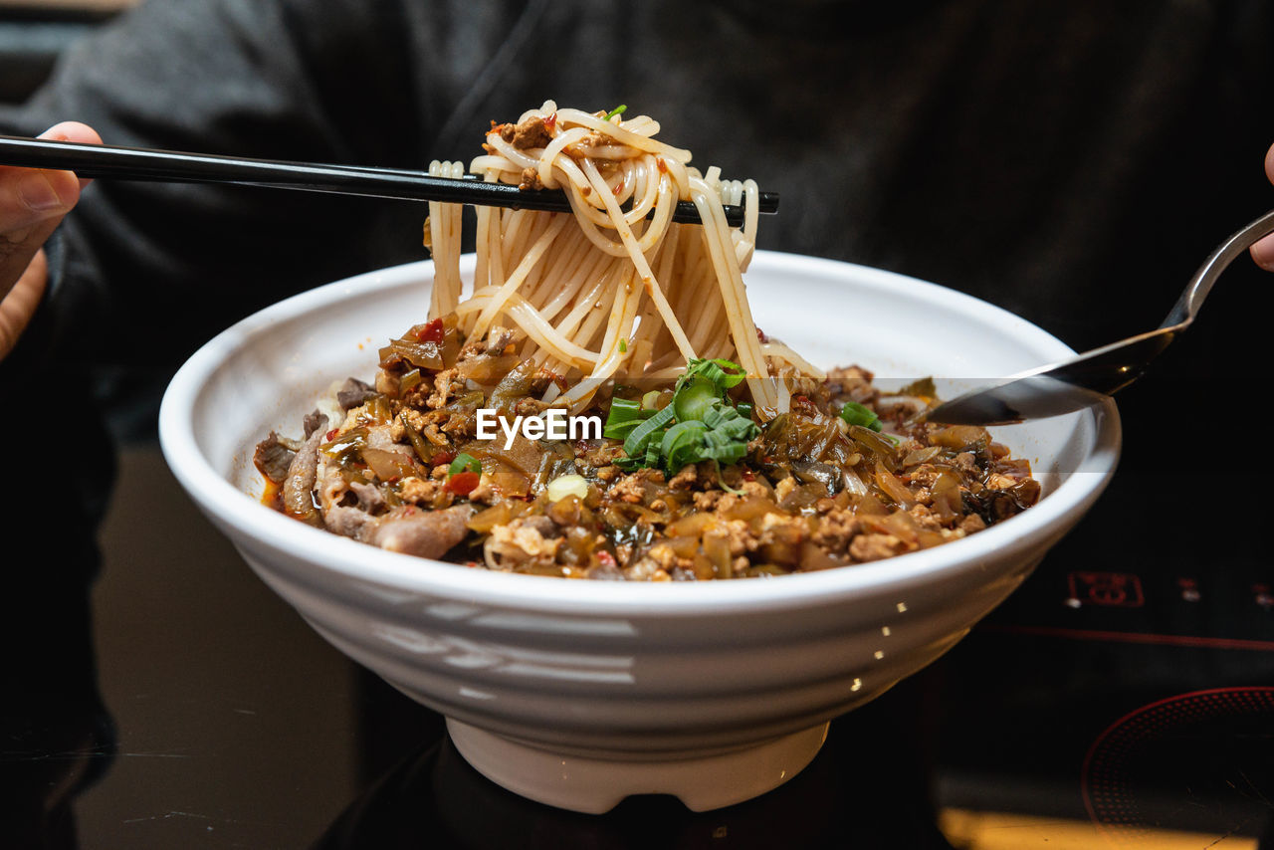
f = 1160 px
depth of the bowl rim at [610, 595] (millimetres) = 227
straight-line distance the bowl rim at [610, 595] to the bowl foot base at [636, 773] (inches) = 3
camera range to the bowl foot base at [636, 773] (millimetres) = 288
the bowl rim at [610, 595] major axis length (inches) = 8
